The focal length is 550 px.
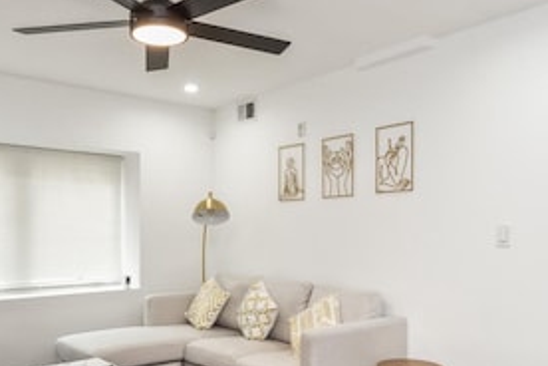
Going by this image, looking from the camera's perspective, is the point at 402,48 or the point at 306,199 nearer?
the point at 402,48

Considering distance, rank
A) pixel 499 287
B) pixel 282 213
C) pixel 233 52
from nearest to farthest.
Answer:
pixel 499 287
pixel 233 52
pixel 282 213

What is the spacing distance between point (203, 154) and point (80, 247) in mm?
1487

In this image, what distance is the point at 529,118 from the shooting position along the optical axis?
3.15m

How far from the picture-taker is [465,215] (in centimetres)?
339

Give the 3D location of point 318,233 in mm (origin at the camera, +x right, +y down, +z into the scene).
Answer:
(350, 418, 4355)

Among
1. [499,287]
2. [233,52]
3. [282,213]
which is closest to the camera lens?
[499,287]

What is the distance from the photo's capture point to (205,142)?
218 inches

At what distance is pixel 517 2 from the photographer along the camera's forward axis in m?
3.11

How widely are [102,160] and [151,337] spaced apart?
1.81 meters

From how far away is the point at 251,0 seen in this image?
118 inches

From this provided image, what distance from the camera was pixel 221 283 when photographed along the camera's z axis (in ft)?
15.9

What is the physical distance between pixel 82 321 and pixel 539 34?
392 cm

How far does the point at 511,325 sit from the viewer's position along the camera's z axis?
3113mm

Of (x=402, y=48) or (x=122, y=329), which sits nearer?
(x=402, y=48)

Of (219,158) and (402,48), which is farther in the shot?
(219,158)

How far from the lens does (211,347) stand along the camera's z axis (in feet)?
12.8

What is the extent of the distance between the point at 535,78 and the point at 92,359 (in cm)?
321

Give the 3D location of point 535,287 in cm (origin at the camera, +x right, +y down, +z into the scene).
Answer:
(144, 59, 303)

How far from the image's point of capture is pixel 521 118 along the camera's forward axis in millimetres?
3182

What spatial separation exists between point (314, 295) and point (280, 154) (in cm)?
132

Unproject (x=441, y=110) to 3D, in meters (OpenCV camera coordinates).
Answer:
(1.07, -0.45, 3.58)

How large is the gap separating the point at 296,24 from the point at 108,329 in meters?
2.98
